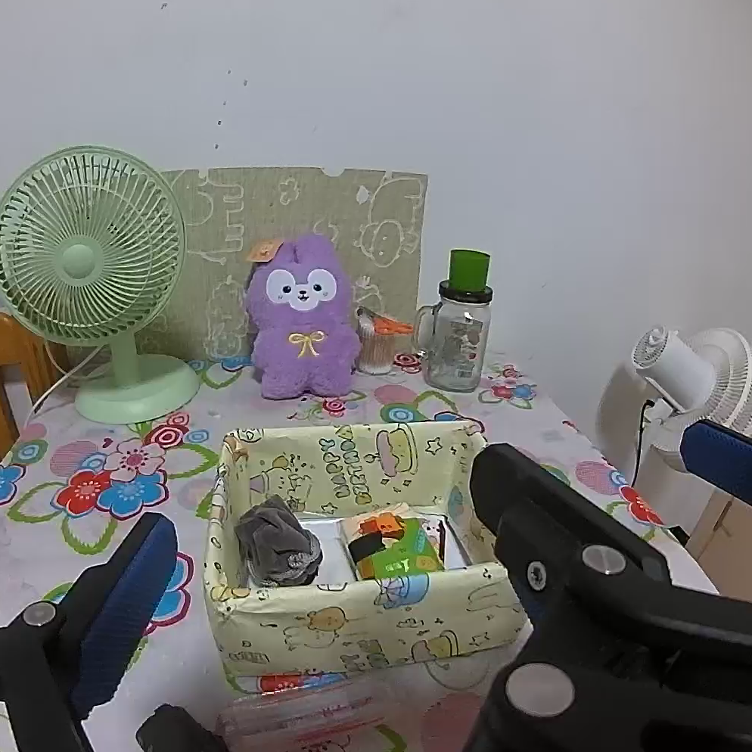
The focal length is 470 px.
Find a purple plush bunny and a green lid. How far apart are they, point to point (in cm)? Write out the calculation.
Purple plush bunny: pixel (305, 324), depth ≈ 57.2 cm
Green lid: pixel (470, 270), depth ≈ 55.7 cm
Difference in the image plane ≈ 21.8 cm
Depth difference = 57.2 - 55.7 = 1.5 cm
Total distance = √(difference in the image plane² + depth difference²) = √(21.8² + 1.5²) = 21.9 cm
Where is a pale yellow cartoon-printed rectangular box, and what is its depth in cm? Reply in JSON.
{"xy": [358, 629], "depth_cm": 23.0}
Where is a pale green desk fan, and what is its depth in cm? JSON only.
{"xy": [88, 256], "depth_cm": 38.5}
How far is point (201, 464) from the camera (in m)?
0.462
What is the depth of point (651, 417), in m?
0.704
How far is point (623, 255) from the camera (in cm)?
72.2
